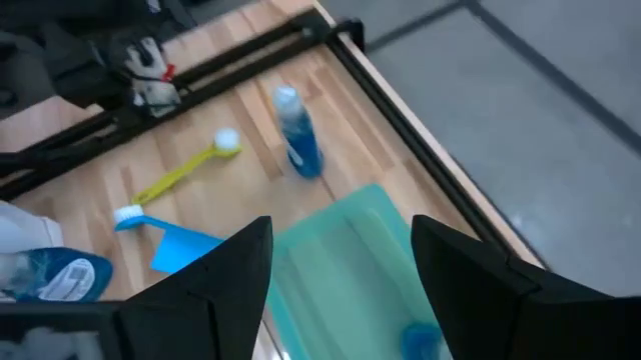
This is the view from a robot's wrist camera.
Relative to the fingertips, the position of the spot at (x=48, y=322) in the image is lower.
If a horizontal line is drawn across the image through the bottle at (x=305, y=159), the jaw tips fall below it.
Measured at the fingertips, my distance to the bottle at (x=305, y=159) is 13.2 inches.
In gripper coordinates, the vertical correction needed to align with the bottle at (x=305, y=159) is 3.0 inches down.
